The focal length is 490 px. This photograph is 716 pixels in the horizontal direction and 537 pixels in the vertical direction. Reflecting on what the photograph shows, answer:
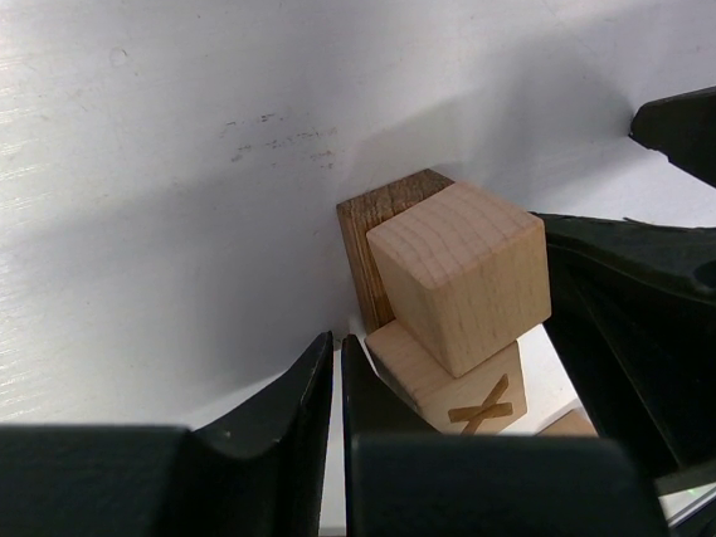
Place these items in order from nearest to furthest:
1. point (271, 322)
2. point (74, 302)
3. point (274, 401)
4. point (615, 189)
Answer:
point (274, 401)
point (74, 302)
point (271, 322)
point (615, 189)

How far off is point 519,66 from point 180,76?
0.09m

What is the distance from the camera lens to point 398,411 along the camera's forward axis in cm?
8.6

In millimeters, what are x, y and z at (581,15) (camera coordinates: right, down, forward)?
(63, -71, 139)

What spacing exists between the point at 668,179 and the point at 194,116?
0.18m

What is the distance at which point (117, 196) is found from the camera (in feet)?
0.35

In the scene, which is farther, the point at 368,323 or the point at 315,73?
the point at 368,323

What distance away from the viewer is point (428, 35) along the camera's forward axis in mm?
122

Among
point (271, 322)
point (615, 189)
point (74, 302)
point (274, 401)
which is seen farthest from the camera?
point (615, 189)

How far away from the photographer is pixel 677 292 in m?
0.08

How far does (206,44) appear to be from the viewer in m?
0.10

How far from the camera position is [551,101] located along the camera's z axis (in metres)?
0.15

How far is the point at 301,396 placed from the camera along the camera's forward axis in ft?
0.30

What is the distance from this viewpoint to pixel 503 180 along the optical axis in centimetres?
15.4

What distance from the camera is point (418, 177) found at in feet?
0.43

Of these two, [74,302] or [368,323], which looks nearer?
[74,302]

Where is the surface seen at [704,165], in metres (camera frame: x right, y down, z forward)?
(0.110, -0.033, 0.156)

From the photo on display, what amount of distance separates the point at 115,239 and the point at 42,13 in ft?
0.15

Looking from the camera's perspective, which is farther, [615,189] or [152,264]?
[615,189]

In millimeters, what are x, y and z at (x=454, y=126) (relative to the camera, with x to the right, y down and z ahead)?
(27, -39, 137)

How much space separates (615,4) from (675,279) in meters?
0.10

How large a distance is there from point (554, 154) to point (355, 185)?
7.1cm

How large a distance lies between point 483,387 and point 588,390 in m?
0.03
